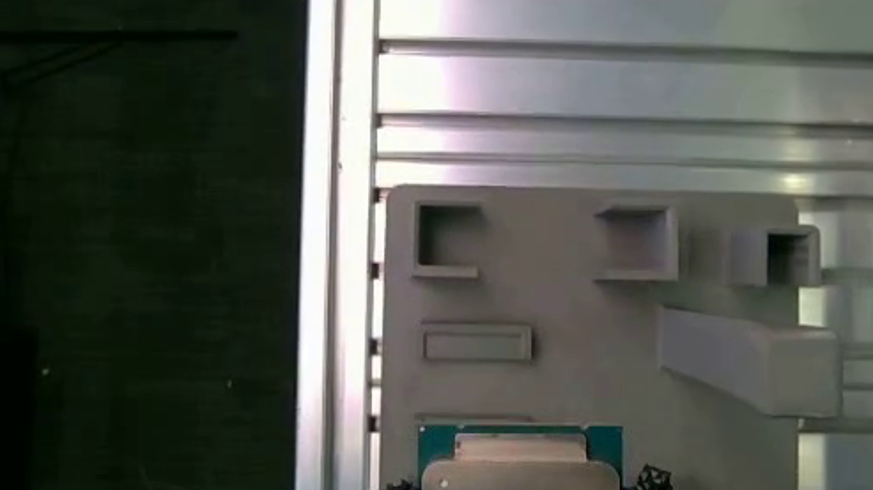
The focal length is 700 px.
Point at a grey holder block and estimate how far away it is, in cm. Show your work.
Pixel: (780, 368)
Edge pixels: (744, 401), (754, 322)
Size in the image = sqrt((754 - 744)^2 + (401 - 322)^2) = 80 px
Actual size: about 2.8 cm
Depth = focal length * actual size / size in the image = 700 * 2.8 / 80 = 24.5 cm
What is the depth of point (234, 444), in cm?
116.8
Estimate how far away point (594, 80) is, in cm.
37.6
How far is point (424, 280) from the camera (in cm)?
36.2
